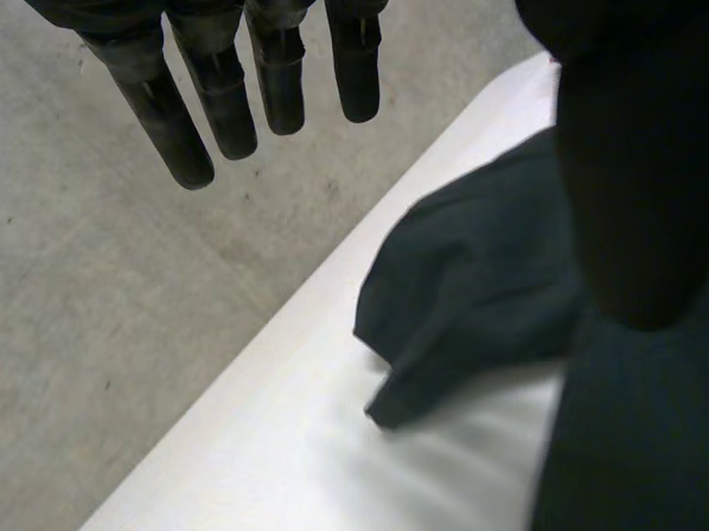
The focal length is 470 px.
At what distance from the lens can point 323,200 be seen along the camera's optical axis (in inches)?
29.39

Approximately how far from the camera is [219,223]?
669mm

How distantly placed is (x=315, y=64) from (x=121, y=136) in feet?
1.042

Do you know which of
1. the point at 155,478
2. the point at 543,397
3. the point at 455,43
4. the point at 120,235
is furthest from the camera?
the point at 455,43

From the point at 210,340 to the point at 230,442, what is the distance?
0.742 ft

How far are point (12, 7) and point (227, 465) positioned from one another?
586 millimetres

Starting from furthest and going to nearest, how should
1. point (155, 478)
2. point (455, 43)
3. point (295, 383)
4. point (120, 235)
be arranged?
point (455, 43) → point (120, 235) → point (155, 478) → point (295, 383)

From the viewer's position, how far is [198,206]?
2.152 feet

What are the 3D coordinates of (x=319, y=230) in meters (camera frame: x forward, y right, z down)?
(0.741, -0.055, -0.055)

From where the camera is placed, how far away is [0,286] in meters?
0.547

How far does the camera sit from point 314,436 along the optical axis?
0.361 metres

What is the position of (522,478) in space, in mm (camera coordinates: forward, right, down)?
(215, 79, 101)

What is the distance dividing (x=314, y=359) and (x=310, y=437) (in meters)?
0.110

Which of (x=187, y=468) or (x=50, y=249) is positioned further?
(x=50, y=249)

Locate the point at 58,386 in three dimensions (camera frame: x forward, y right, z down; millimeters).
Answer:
(570, -362, 149)

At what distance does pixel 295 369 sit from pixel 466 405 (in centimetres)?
24.7

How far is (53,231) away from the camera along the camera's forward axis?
22.56 inches

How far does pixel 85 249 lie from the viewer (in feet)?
1.931

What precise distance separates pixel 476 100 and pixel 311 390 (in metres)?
0.683

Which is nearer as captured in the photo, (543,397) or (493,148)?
(543,397)

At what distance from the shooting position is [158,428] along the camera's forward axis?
62.0cm

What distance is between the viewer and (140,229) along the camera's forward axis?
24.40 inches
